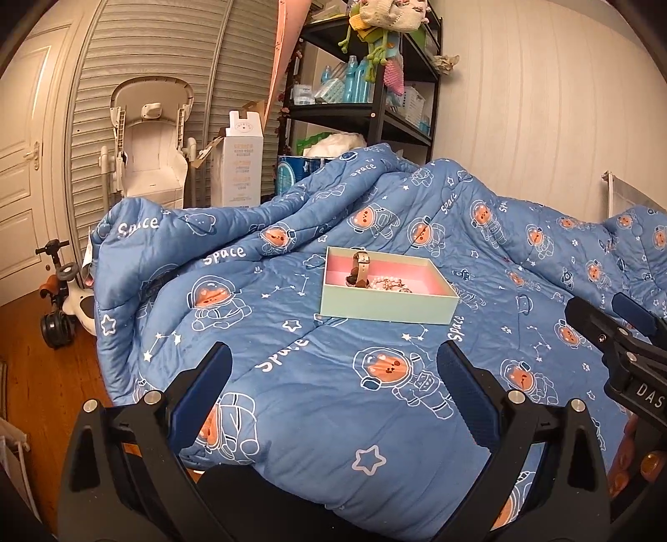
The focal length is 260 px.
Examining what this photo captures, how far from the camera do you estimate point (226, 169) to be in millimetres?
619

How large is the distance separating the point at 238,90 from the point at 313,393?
182.2 cm

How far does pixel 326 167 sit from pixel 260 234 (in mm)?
294

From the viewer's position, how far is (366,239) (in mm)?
555

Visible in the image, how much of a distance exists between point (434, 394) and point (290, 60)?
1291mm

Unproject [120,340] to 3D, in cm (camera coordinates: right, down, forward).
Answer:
(-28.4, 9.6, 24.5)

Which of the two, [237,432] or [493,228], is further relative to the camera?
[493,228]

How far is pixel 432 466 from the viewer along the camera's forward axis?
151 mm

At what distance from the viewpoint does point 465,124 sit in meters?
1.217

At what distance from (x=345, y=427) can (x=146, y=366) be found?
0.239 metres

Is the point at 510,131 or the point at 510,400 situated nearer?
the point at 510,400

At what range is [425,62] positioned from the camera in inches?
37.53

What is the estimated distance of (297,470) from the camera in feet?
0.512

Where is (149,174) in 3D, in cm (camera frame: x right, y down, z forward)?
(-94.5, -48.8, 100.5)

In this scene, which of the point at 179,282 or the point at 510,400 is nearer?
the point at 510,400

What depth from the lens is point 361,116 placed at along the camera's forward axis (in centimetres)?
82.1

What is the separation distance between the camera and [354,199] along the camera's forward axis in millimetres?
578

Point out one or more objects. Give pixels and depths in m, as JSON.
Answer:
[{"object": "tall white cardboard box", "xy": [239, 160], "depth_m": 0.630}, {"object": "cream baby high chair", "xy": [146, 141], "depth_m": 0.952}]
